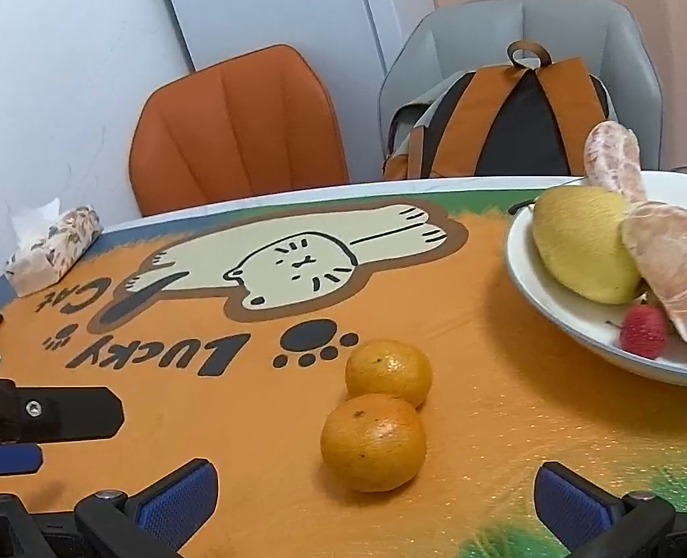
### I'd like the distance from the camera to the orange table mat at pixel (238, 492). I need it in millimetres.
222 mm

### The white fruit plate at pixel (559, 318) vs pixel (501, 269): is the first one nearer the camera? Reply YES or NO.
YES

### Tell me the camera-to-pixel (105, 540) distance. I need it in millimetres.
68 mm

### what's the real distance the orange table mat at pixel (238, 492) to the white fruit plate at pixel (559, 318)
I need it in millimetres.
171 mm

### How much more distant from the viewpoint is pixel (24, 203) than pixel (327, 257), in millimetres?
410 mm

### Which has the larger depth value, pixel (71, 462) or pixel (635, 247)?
pixel (71, 462)

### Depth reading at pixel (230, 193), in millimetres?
1122 mm

